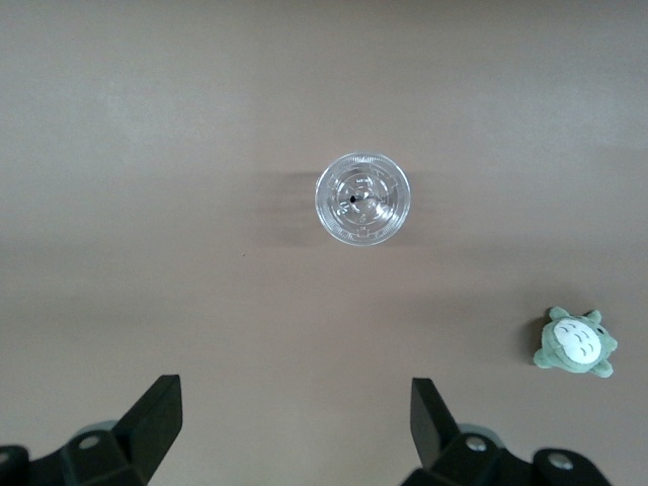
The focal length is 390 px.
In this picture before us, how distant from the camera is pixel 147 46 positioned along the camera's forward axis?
510 mm

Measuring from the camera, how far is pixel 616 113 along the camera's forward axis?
530mm

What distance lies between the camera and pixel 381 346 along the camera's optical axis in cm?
59.6

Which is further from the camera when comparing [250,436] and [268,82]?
[250,436]

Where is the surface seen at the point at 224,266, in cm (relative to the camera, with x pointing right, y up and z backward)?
(-14.9, -3.2, -56.9)

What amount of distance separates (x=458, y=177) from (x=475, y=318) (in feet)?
0.698

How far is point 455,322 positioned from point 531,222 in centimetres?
18.2

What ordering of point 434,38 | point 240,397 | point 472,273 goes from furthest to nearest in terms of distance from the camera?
point 240,397
point 472,273
point 434,38

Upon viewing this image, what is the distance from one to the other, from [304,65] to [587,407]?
67.6 centimetres

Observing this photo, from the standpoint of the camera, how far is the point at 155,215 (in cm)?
55.4

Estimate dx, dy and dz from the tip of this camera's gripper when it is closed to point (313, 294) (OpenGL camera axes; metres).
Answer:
(-0.009, -0.013, -0.415)

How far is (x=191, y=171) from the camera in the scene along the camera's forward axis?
0.542 m

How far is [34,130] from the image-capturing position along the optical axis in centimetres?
53.0

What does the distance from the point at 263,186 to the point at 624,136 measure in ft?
1.652

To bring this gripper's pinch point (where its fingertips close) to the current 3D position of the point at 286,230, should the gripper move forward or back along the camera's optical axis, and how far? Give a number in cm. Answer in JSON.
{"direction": "forward", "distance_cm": 39.6}

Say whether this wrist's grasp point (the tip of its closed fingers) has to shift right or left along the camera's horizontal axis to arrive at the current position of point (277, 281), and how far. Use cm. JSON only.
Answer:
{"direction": "left", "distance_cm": 6.0}

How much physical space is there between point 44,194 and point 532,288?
717mm

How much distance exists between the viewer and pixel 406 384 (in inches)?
23.99

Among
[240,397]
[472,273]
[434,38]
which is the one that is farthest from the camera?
[240,397]

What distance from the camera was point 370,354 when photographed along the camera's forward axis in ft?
1.964

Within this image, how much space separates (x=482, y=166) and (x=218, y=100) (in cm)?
37.3

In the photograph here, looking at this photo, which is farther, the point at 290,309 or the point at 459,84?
the point at 290,309

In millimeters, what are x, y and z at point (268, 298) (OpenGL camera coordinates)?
(-85, -79, -579)

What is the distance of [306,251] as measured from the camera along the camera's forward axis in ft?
1.856

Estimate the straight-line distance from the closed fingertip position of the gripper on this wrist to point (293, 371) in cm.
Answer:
46.2

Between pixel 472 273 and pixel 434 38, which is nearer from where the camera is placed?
pixel 434 38

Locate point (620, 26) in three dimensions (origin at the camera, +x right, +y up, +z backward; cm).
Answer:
(38.4, 28.5, -50.9)
